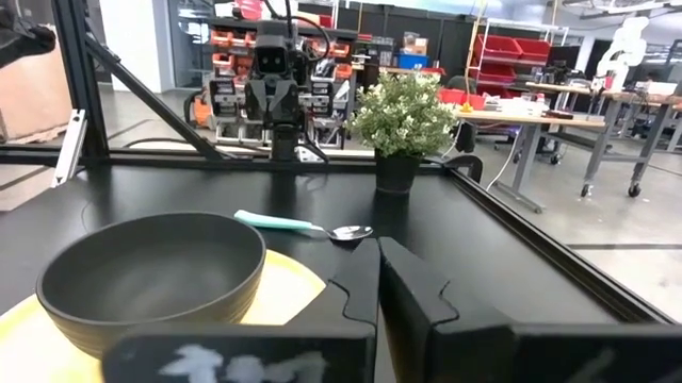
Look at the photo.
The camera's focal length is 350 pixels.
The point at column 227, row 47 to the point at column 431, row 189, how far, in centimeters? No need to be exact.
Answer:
About 190 centimeters.
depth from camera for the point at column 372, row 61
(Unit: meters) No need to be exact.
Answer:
About 2.66 meters.
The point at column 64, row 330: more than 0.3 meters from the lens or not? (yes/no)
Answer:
No.
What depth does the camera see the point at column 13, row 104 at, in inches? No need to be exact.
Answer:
About 110 inches.
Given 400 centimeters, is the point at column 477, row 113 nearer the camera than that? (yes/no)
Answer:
Yes.
